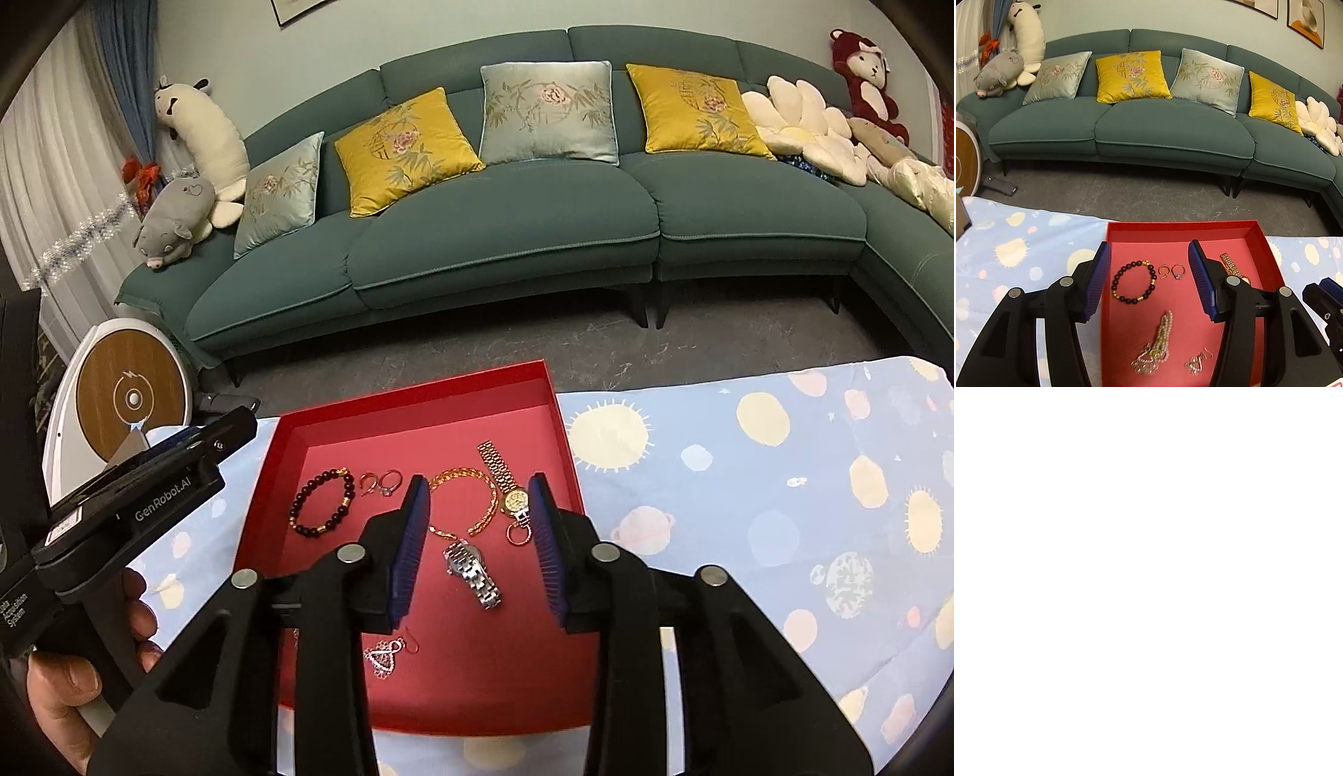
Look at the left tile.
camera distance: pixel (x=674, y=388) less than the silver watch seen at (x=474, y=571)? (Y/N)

N

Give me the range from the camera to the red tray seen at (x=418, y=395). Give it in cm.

approx. 29.0 cm

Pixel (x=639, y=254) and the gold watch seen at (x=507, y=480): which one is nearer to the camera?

the gold watch seen at (x=507, y=480)

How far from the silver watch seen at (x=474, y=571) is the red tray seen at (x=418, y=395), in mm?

approx. 145 mm

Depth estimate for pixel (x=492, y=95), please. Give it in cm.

approx. 89.0 cm

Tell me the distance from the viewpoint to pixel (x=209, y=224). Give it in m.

approx. 1.032 m

